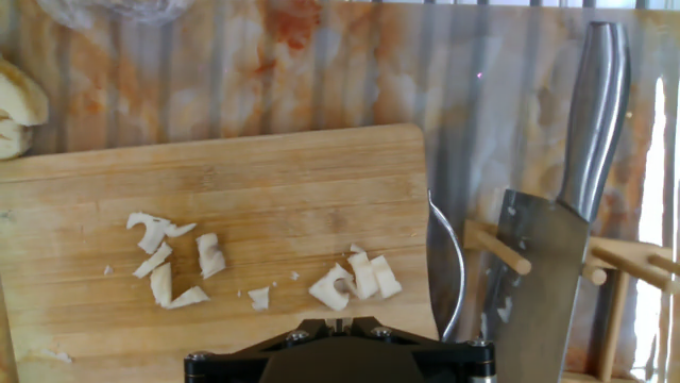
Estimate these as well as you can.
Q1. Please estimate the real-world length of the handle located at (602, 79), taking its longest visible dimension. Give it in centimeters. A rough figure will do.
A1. 11 centimetres

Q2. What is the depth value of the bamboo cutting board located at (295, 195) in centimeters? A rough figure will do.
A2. 37 centimetres

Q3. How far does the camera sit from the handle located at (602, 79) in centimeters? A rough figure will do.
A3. 28 centimetres

